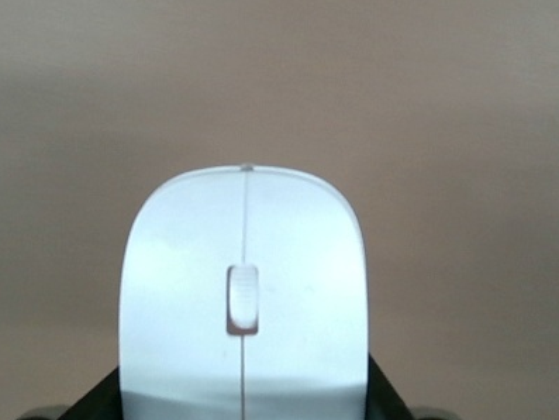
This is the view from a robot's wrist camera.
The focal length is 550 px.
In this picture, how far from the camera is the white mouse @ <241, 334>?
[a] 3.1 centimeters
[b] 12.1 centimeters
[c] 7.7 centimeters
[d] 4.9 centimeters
b
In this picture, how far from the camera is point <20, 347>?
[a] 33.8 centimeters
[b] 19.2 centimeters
a
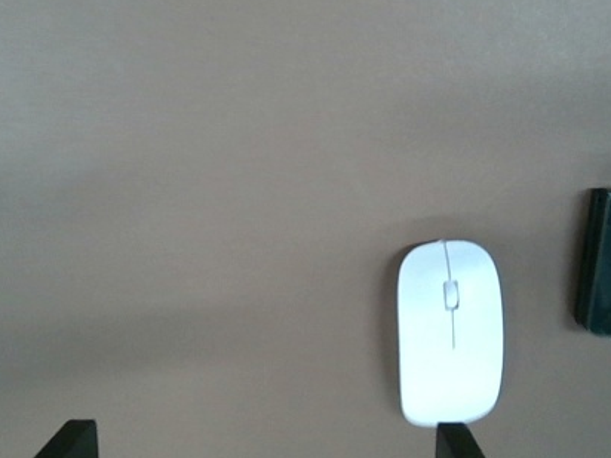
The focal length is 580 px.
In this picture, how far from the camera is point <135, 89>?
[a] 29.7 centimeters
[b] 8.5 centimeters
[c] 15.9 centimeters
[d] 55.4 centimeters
a
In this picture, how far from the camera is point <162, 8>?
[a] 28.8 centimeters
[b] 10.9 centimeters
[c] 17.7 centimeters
a
